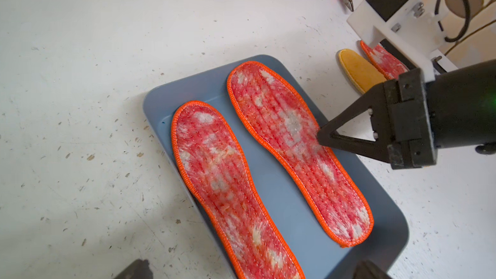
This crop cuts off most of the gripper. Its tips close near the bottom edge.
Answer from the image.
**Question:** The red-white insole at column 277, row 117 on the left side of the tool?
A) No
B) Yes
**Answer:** A

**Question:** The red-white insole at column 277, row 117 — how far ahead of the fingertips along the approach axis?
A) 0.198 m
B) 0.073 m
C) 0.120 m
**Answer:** A

